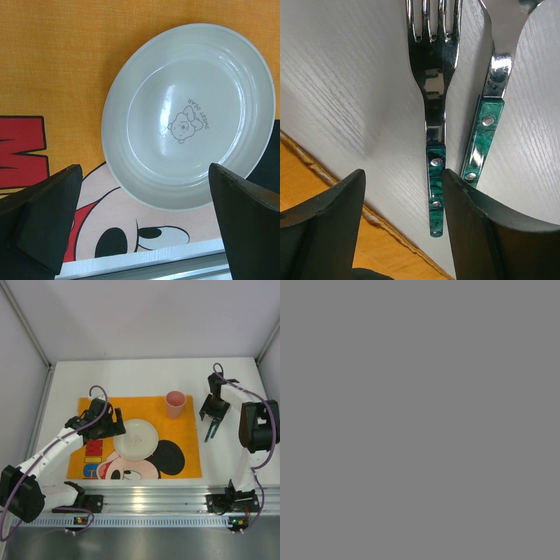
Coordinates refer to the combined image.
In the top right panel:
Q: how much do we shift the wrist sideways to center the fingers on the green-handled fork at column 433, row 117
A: Right by 1.8 cm.
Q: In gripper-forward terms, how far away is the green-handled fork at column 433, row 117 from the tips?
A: 1.3 cm.
